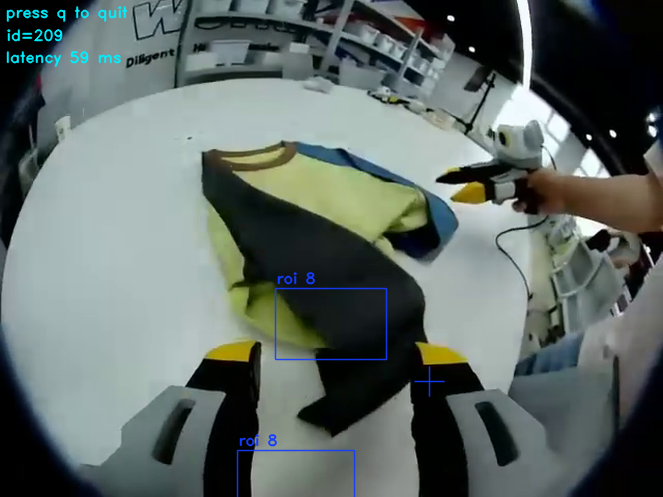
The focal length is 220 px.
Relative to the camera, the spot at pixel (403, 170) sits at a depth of 16 inches.
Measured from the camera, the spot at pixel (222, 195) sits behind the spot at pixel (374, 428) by 3 inches.
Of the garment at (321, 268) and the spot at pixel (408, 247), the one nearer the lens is the garment at (321, 268).
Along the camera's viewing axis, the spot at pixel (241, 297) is 6 inches out.
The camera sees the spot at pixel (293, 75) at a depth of 62 inches.
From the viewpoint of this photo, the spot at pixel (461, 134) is 56 inches away.
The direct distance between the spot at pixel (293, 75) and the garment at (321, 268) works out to 86 inches.
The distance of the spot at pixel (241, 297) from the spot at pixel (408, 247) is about 8 inches.
